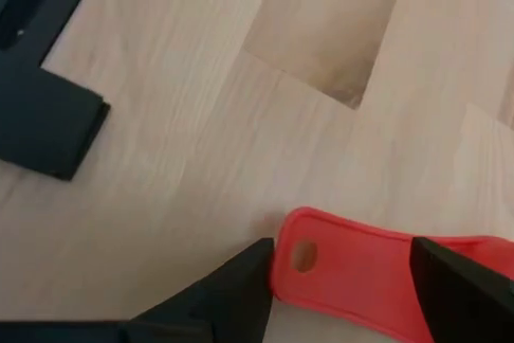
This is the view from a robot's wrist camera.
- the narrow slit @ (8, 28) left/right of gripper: left
